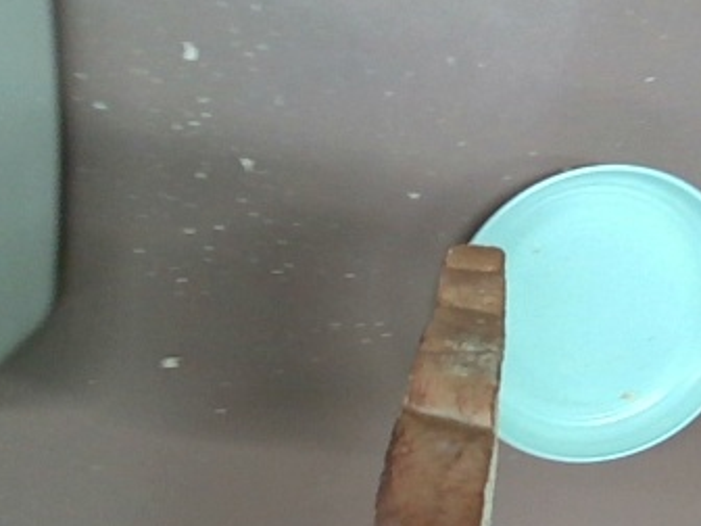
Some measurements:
Would the spot at pixel <593, 63> be farther from the viewpoint than the spot at pixel <424, 501>? Answer: yes
Depth reading at the spot at pixel <263, 136> (millimetres)? Just the number. Answer: 487
What is the distance between the camera and the spot at pixel <677, 476> (millimetres)? Just the number. Answer: 550
What distance is there between the spot at pixel <424, 501> and the spot at pixel <593, 63> (millimetres)? Just the number. Answer: 402
What depth would a depth sensor at the camera report for the spot at pixel <40, 295> (millimetres)? Just the number. Answer: 472
